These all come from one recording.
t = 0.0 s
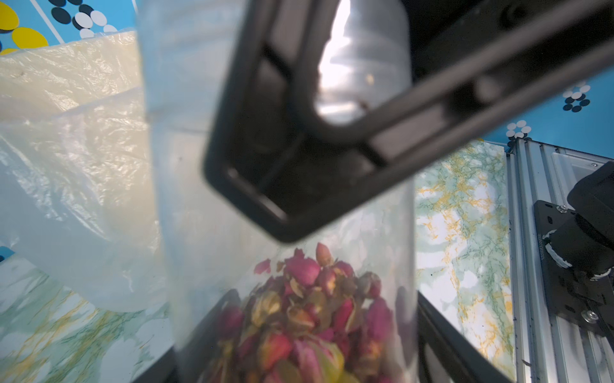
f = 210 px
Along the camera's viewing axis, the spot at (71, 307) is 29.7 cm out.
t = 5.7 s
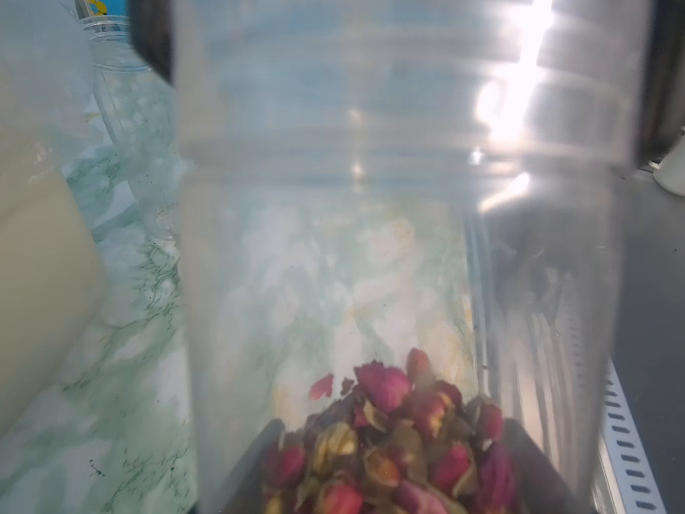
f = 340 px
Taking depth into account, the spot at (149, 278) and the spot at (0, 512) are 16.8 cm apart.
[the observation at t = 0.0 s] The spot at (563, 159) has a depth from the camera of 49.5 cm.
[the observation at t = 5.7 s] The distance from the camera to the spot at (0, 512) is 23.8 cm.
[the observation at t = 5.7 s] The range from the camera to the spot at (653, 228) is 51.1 cm.
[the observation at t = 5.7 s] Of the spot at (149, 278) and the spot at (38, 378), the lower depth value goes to the spot at (38, 378).
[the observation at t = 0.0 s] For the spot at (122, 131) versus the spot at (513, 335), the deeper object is the spot at (513, 335).
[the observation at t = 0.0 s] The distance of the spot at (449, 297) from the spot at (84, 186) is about 38.7 cm.
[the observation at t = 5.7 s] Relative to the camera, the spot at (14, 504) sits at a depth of 24.1 cm.
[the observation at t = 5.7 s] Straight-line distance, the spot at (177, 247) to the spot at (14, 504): 20.5 cm.
